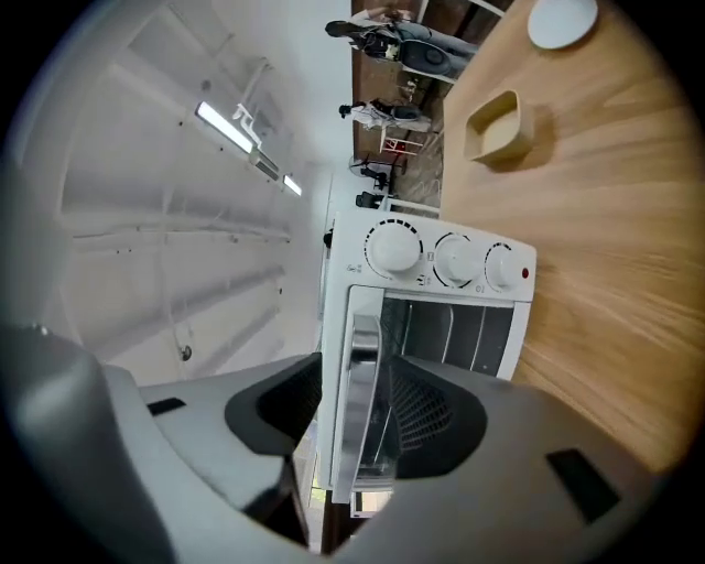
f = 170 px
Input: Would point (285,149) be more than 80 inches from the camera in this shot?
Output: Yes.
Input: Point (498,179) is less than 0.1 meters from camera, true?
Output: No.
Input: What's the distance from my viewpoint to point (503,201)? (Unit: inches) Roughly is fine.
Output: 9 inches.
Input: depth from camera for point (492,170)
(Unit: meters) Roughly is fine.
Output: 0.25 meters.
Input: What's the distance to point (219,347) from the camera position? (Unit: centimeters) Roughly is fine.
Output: 297 centimeters.
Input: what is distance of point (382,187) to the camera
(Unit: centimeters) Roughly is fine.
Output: 572 centimeters.
